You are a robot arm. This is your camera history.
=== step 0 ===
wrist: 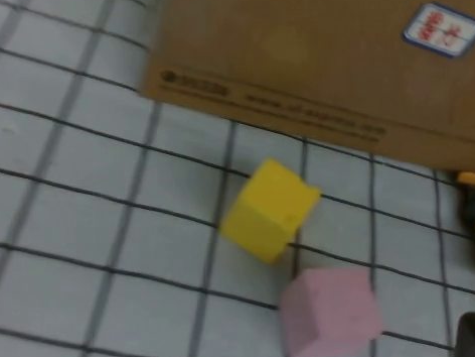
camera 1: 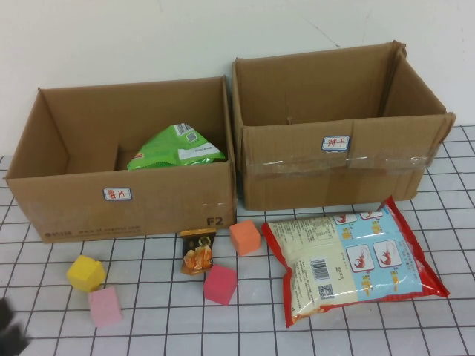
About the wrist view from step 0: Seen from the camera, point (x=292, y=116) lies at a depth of thirty-eight centimetres.
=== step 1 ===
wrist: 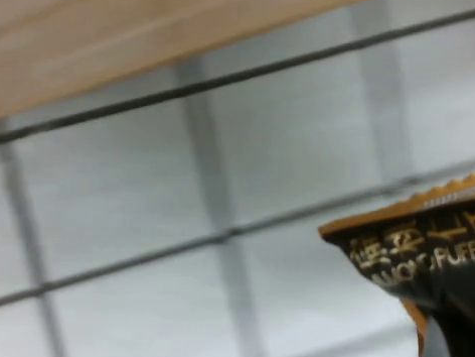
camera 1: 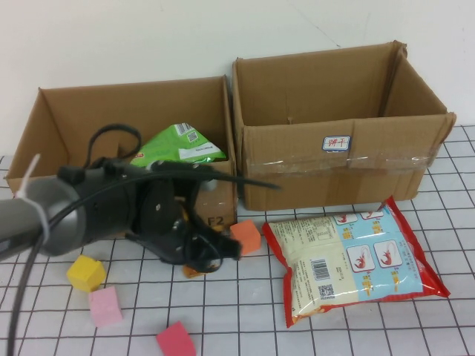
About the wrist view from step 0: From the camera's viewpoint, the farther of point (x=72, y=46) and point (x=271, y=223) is point (x=72, y=46).
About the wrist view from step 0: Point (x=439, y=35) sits thirty-two centimetres from the camera.
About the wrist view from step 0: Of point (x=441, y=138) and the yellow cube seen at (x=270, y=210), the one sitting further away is point (x=441, y=138).
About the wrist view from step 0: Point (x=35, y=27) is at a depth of thirty-nine centimetres.
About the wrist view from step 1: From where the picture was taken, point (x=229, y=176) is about eighteen centimetres away.
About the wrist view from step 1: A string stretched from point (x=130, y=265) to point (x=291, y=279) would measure five centimetres.
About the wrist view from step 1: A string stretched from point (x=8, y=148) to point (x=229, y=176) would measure six centimetres.
